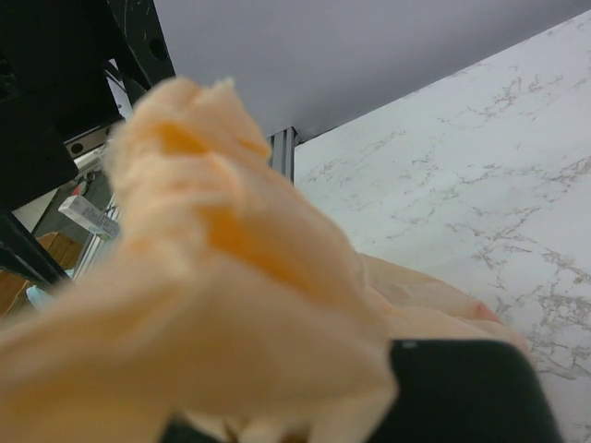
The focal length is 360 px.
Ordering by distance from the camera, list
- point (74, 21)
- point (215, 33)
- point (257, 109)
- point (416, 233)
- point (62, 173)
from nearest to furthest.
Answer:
point (74, 21) → point (62, 173) → point (416, 233) → point (215, 33) → point (257, 109)

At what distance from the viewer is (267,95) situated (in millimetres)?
686

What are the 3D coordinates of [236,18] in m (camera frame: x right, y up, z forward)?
(-0.093, 0.331, 0.582)

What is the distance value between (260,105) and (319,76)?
126 millimetres

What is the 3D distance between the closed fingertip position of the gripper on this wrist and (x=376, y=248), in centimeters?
32.0

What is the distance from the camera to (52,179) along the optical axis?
16.5 cm

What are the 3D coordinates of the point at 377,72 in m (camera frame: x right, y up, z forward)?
(0.150, 0.270, 0.647)

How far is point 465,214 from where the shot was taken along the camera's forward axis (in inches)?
16.26

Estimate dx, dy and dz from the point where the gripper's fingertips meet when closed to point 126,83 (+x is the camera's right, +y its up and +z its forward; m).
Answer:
(-0.076, 0.086, 0.018)

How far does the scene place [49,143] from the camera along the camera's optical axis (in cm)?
16.2

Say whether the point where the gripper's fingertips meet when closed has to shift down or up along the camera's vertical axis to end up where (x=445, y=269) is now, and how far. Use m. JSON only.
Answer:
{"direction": "down", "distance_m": 0.030}

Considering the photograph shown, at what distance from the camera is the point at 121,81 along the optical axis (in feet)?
0.551

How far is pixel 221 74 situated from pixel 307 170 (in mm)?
242

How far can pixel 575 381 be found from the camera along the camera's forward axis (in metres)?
0.278

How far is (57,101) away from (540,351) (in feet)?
1.246

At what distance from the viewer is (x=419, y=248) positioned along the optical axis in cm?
41.9

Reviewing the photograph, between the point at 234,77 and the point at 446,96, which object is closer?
the point at 446,96

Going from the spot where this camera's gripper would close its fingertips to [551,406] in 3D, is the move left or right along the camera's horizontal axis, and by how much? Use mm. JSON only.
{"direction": "right", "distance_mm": 24}

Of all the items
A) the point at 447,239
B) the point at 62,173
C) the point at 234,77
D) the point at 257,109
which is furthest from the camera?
the point at 257,109

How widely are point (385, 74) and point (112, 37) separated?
0.584 metres

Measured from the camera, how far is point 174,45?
615mm

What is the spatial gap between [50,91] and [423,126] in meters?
0.491

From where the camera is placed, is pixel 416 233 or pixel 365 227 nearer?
pixel 416 233

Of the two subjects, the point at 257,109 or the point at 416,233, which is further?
the point at 257,109

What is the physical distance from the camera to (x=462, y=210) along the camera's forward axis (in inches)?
16.47

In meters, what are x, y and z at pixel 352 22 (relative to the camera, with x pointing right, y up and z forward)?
(0.096, 0.326, 0.585)

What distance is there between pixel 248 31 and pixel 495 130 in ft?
1.353
